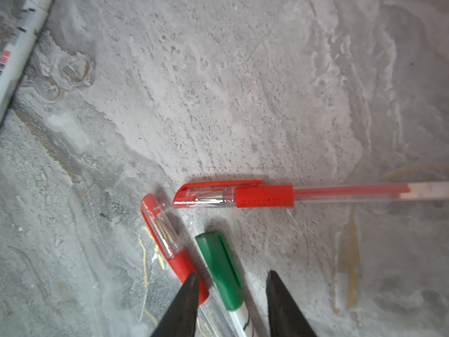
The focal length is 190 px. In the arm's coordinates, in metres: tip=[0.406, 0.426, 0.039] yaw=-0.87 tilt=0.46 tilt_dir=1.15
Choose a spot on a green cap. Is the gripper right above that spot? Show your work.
Green cap: pixel (213, 245)
Going straight down, the gripper lands at: (235, 266)
Error right in the picture ≈ -0.012 m
Error up in the picture ≈ 0.011 m
Picture right, in the arm's axes = (cos(yaw), sin(yaw)) = (cos(-0.87), sin(-0.87)) = (0.645, -0.764)
Picture up, in the arm's axes = (-sin(yaw), cos(yaw)) = (0.764, 0.645)
Move = error right * picture right + error up * picture up = -0.012 * (0.645, -0.764) + 0.011 * (0.764, 0.645) = (0.001, 0.016) m
Goal = tip + move = (0.406, 0.426) + (0.001, 0.016) = (0.407, 0.442) m
Length of the move = sqrt(0.001^2 + 0.016^2) = 0.016 m
Lined up (within 0.02 m)? 0.016 < 0.02, so yes
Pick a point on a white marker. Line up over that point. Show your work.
White marker: pixel (17, 50)
Going straight down, the gripper lands at: (235, 266)
Error right in the picture ≈ -0.137 m
Error up in the picture ≈ 0.121 m
Picture right, in the arm's axes = (cos(yaw), sin(yaw)) = (cos(-0.87), sin(-0.87)) = (0.645, -0.764)
Picture up, in the arm's axes = (-sin(yaw), cos(yaw)) = (0.764, 0.645)
Move = error right * picture right + error up * picture up = -0.137 * (0.645, -0.764) + 0.121 * (0.764, 0.645) = (0.004, 0.183) m
Goal = tip + move = (0.406, 0.426) + (0.004, 0.183) = (0.410, 0.609) m
Length of the move = sqrt(0.004^2 + 0.183^2) = 0.183 m
Already lined up (within 0.02 m)? 0.183 >= 0.02, so no
